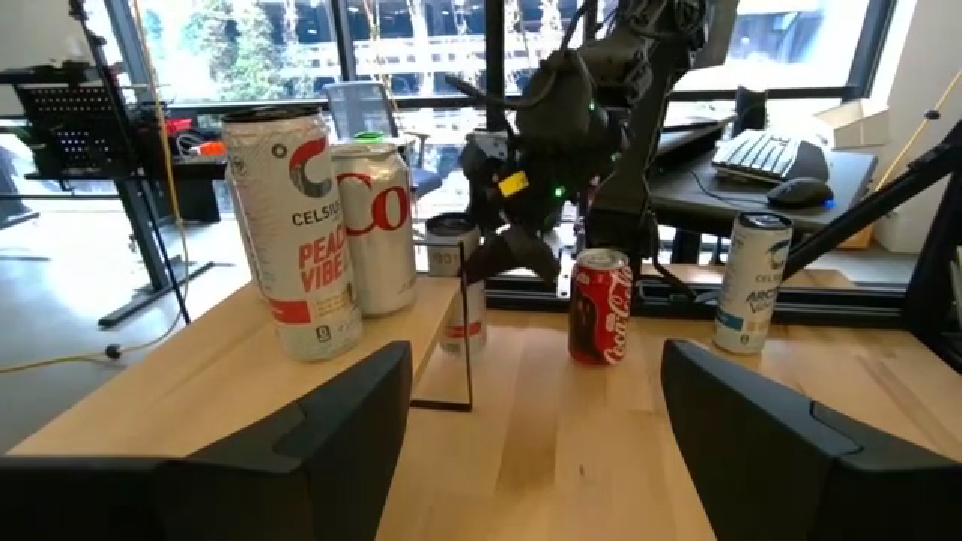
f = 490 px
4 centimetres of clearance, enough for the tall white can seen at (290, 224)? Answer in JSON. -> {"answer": false}
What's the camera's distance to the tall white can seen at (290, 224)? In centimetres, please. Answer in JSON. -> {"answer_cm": 28.0}
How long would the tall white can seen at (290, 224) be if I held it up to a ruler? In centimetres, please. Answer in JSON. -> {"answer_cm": 15.8}
